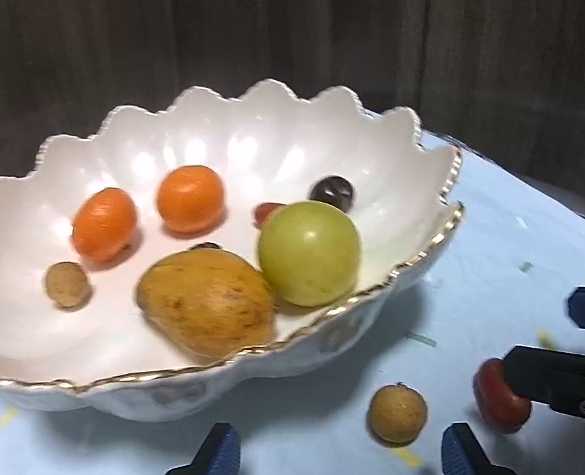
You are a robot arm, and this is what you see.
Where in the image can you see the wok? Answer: I'd need a view that shows the wok, and this one doesn't.
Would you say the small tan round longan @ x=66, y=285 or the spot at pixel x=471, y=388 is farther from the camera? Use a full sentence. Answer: Of the small tan round longan @ x=66, y=285 and the spot at pixel x=471, y=388, the more distant from the viewpoint is the small tan round longan @ x=66, y=285.
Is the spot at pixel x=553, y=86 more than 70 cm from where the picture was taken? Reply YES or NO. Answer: NO.
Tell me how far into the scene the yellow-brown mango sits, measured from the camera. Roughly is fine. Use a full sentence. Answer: From the lens, the yellow-brown mango is about 15 cm away.
